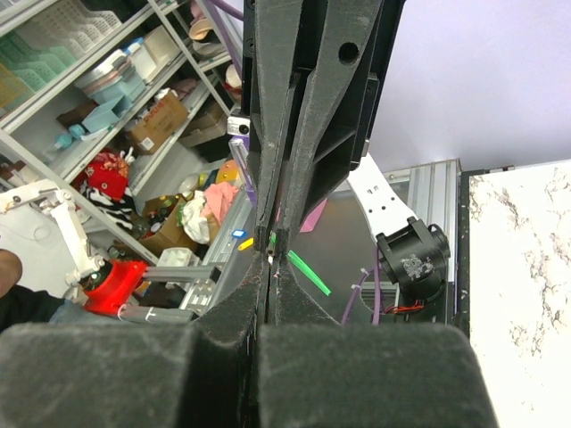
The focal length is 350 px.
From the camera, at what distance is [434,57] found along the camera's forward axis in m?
0.56

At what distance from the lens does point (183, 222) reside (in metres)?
2.03

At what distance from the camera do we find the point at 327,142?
0.16 m

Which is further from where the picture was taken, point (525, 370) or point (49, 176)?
point (49, 176)

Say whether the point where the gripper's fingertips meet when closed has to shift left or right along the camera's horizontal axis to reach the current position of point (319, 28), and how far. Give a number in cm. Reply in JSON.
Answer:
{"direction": "right", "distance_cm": 1.9}

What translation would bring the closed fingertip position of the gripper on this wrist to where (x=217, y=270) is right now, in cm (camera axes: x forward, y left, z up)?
(66.7, 15.8, -10.8)

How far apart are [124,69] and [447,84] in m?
1.96

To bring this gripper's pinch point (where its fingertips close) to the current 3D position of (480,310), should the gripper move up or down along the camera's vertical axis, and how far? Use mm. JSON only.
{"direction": "down", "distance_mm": 116}

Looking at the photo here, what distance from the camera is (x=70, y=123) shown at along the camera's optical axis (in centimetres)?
205.1

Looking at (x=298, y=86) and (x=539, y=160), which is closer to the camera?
(x=298, y=86)

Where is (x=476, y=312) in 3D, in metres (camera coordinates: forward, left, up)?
(0.496, -0.270, -0.138)

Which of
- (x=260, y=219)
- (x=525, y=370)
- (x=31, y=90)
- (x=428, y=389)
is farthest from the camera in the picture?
(x=31, y=90)

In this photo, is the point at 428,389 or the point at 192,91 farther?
the point at 192,91

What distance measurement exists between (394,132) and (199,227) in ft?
4.91

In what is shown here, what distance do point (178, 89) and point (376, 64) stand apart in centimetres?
263.2

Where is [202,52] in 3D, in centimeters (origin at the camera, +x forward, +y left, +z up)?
(240.1, 58.6, 113.0)

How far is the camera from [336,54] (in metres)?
0.14

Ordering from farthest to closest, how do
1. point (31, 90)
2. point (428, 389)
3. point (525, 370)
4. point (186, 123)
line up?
point (186, 123) > point (31, 90) > point (525, 370) > point (428, 389)

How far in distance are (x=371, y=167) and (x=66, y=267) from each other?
7.009 ft

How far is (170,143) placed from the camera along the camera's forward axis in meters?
2.24

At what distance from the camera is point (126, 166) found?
1887mm

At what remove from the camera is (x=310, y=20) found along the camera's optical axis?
0.465 feet

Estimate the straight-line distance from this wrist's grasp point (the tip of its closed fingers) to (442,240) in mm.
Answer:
372

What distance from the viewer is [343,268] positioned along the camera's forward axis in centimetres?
66.2

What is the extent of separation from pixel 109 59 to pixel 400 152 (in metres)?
1.88

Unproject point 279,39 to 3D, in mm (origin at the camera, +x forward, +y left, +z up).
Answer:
(139, 3, 70)

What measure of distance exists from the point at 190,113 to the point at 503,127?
216.0 centimetres
